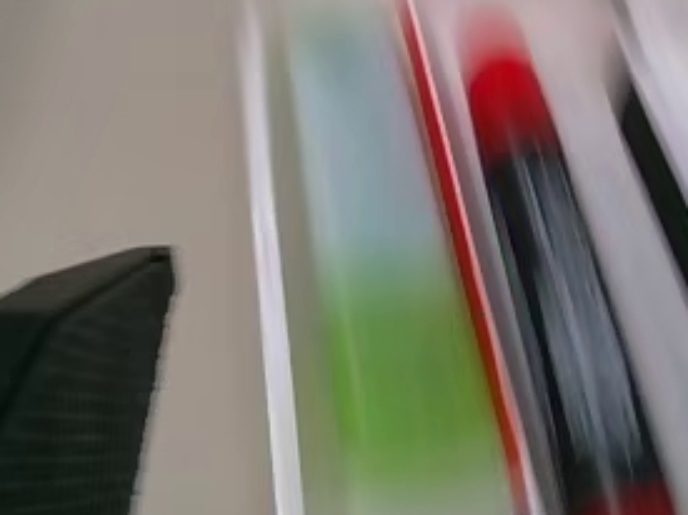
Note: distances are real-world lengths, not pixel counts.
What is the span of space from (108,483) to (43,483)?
0.045ft

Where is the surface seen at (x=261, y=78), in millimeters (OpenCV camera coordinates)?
(-18, -41, 224)

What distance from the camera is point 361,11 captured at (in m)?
0.237

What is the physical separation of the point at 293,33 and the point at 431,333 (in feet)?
0.283

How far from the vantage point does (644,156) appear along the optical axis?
0.214 meters

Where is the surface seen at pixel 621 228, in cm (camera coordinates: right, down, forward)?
(5.8, -0.6, 20.2)

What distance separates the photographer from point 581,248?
19.7 centimetres

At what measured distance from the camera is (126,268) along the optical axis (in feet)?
0.309

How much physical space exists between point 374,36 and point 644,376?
10.2cm

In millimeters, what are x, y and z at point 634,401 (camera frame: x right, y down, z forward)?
(54, 27, 180)

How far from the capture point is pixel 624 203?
0.675ft

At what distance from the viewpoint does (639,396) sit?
181mm

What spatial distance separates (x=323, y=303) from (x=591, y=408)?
0.175 ft

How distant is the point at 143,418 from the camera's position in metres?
0.096

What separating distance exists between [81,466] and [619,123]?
0.171 meters

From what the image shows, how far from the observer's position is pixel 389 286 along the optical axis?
0.627 ft

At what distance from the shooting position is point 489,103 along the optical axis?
0.218m

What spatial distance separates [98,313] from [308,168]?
0.128 meters
